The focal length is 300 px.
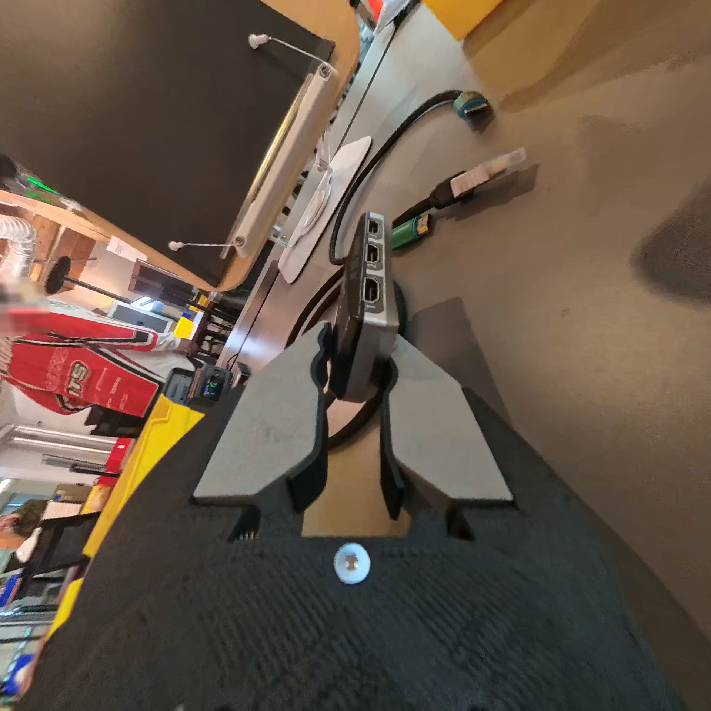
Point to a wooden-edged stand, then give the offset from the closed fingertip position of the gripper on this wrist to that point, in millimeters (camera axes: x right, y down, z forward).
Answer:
(269, 173), offset (-92, -180, 167)

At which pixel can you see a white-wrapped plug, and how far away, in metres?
[481, 175], 0.164 metres

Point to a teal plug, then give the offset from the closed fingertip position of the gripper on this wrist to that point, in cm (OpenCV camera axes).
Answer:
(471,104), offset (8.0, -15.7, 5.1)

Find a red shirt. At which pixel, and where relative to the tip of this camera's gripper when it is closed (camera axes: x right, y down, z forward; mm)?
(77, 369), offset (-1187, 74, 1120)

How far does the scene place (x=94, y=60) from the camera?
0.340 m

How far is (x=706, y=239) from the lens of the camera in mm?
92

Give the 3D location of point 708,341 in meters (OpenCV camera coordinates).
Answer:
(0.099, -0.004, 0.083)

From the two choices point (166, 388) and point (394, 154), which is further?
point (166, 388)

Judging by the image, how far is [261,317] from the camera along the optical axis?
1.742 ft

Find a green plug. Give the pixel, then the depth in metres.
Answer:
(411, 227), 0.212 metres

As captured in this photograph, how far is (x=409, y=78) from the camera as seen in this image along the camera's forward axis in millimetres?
369

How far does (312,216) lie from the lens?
449 mm

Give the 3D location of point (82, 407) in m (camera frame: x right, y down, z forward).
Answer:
(-1.302, 0.248, 1.421)

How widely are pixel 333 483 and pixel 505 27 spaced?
1.198 feet

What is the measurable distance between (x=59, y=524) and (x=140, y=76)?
7.909 feet

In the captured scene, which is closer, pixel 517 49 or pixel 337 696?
pixel 337 696

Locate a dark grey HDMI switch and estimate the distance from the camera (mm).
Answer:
(365, 307), 98 mm

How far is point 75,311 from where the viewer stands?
111.6cm

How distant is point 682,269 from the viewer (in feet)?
0.308

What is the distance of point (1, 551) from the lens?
4731mm

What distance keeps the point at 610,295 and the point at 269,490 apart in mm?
128

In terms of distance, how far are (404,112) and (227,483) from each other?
41.8 centimetres
